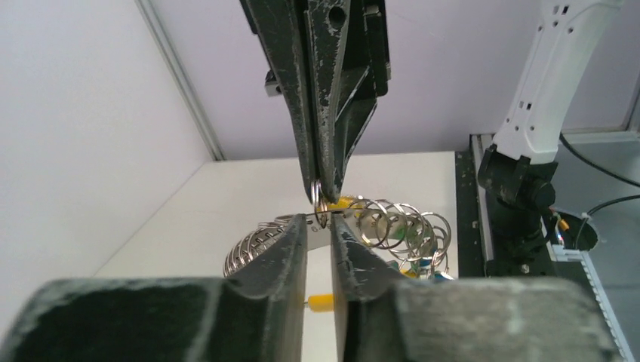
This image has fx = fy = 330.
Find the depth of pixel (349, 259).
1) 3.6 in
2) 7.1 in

1

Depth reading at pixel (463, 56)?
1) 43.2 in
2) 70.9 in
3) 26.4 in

3

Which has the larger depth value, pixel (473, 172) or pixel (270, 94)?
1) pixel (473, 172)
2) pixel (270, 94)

1

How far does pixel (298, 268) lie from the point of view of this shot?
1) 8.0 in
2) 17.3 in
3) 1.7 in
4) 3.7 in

4

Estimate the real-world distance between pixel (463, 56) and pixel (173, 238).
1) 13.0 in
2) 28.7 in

2

